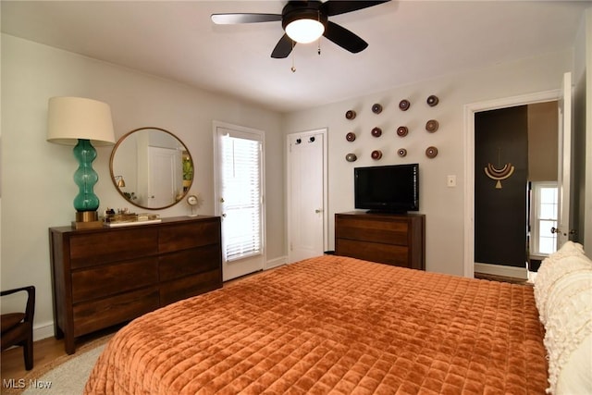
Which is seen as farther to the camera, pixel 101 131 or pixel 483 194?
pixel 483 194

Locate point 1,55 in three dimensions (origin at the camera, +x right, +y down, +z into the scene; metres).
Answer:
(-2.29, -1.11, 2.22)

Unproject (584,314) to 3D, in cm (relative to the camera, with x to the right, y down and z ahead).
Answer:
(80, 32, 79)

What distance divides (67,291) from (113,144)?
1366 mm

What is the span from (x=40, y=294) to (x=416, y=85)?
4336 millimetres

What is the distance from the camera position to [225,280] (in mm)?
3863

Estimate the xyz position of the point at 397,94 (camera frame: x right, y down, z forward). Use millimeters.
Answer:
(1264, -1282, 3570)

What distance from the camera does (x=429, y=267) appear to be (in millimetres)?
3396

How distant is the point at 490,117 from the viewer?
158 inches

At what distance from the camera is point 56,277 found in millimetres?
2377

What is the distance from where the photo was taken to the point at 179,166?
3354mm

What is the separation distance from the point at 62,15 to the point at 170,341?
7.79 ft

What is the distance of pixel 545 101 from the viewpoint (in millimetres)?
2760

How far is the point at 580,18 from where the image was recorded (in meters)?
2.13

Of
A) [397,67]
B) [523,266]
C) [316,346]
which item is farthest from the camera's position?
[523,266]

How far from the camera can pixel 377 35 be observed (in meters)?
2.34

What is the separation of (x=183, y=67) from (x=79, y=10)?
38.7 inches

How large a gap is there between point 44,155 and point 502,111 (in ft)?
17.3

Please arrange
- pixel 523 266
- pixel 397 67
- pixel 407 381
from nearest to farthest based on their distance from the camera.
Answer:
pixel 407 381, pixel 397 67, pixel 523 266

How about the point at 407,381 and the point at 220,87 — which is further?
the point at 220,87

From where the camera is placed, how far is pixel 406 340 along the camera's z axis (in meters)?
1.08

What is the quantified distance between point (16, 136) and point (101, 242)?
109 centimetres

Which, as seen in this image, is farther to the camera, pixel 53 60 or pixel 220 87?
pixel 220 87
